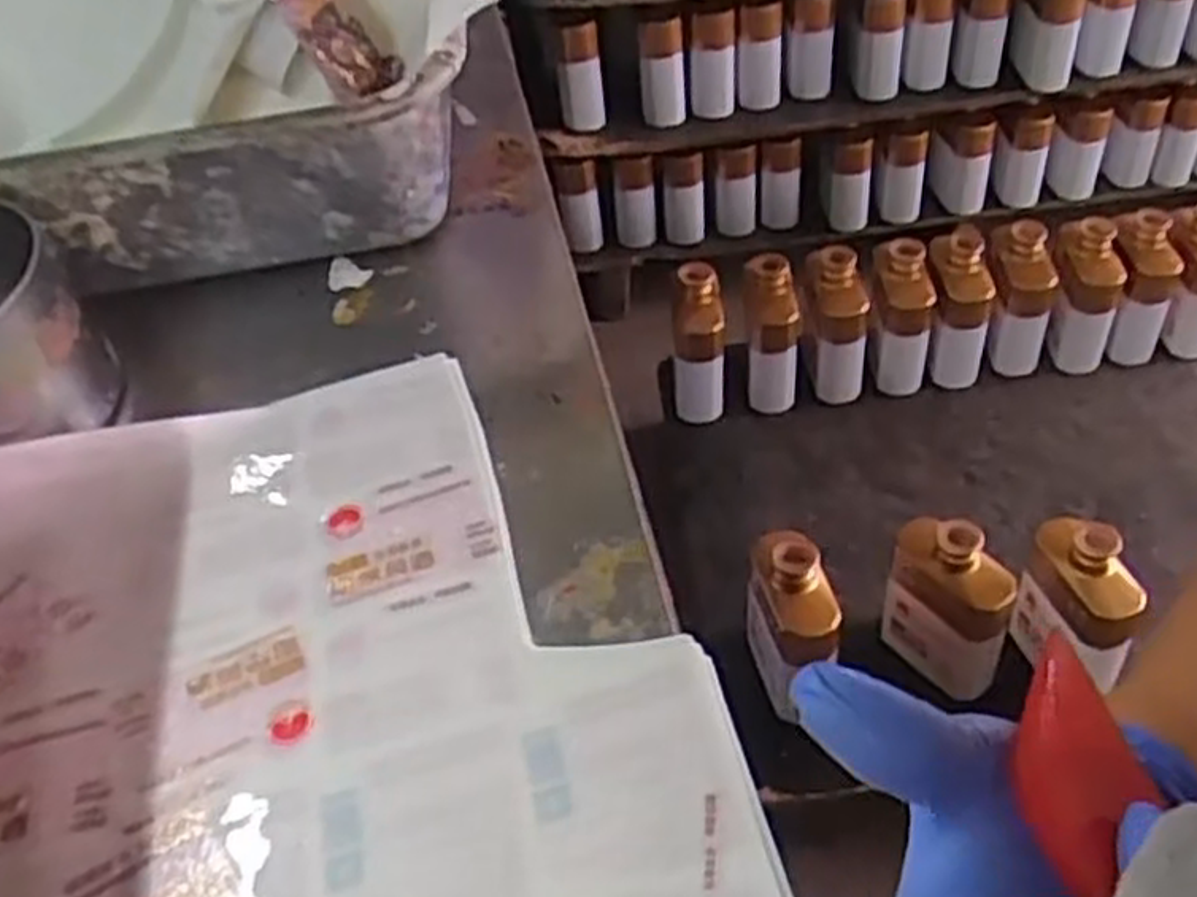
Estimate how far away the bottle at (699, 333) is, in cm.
121.5
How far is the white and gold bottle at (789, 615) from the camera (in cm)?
96.6
